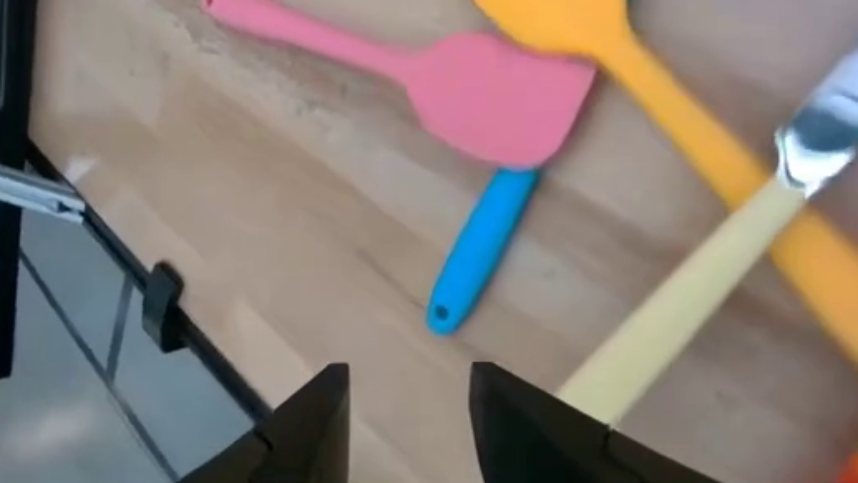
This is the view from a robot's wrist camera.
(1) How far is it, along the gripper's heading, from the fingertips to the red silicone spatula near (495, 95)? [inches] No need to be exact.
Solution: 4 in.
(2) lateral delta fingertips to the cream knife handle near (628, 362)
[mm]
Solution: Right by 71 mm.
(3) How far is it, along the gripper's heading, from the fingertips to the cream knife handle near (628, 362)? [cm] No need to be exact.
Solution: 5 cm.
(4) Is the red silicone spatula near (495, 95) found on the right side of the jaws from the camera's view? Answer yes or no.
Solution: Yes.
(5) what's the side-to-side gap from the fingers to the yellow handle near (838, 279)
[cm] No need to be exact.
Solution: Right by 12 cm.
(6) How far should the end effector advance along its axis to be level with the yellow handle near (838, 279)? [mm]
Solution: 36 mm.
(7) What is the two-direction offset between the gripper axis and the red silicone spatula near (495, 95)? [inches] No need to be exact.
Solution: Right by 1 in; up by 2 in.
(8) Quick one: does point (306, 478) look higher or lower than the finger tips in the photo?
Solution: Lower.
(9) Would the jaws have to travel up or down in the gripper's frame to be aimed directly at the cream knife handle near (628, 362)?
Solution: Down.
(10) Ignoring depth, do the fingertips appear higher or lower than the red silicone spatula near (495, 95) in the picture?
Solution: Lower.
